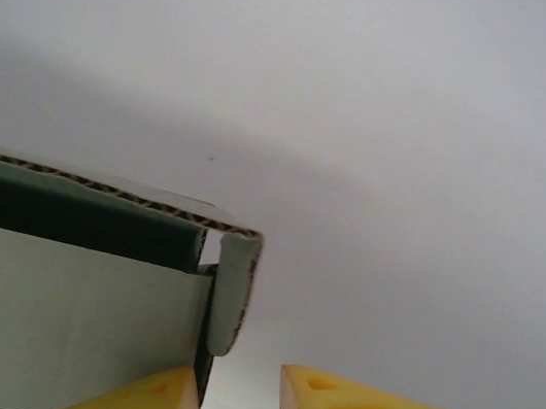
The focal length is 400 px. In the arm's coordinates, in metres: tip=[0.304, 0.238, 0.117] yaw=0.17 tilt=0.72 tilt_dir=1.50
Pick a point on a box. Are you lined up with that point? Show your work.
Box: pixel (57, 285)
Going straight down, the gripper lands at: (191, 358)
Error right in the picture ≈ -0.040 m
Error up in the picture ≈ 0.022 m
Picture right, in the arm's axes = (cos(yaw), sin(yaw)) = (cos(0.17), sin(0.17)) = (0.986, 0.169)
Picture up, in the arm's axes = (-sin(yaw), cos(yaw)) = (-0.169, 0.986)
Move = error right × picture right + error up × picture up = -0.040 × (0.986, 0.169) + 0.022 × (-0.169, 0.986) = (-0.043, 0.015) m
Goal = tip + move = (0.304, 0.238) + (-0.043, 0.015) = (0.261, 0.253) m
Length of the move = √((-0.043)² + 0.015²) = 0.046 m
Lined up (within 0.02 m)? 0.046 ≥ 0.02, so no
